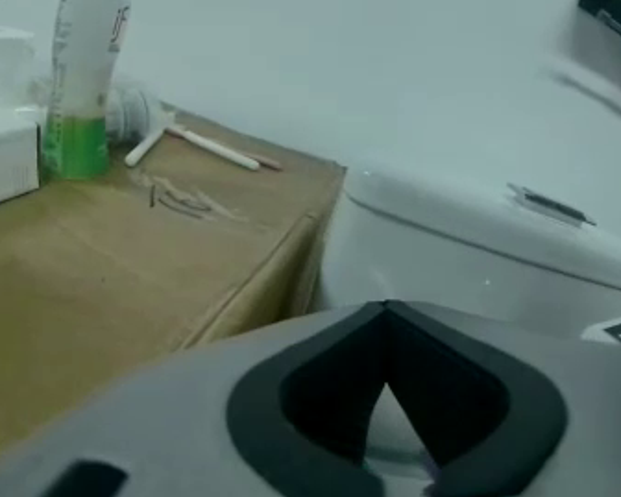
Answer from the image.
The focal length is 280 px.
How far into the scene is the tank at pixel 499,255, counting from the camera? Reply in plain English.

It's 17.1 cm away.

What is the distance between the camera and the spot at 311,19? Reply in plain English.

Maybe 32.9 cm.

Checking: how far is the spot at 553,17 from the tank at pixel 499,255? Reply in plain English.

About 41.9 cm.

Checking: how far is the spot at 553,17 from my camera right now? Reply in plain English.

Depth: 22.0 cm.

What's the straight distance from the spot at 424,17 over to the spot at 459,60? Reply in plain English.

My estimate is 8.4 cm.

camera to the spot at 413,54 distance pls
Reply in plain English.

I'd estimate 31.6 cm.

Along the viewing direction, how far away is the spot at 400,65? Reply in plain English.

Approximately 32.9 cm.

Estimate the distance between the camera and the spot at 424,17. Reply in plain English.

Around 28.5 cm.

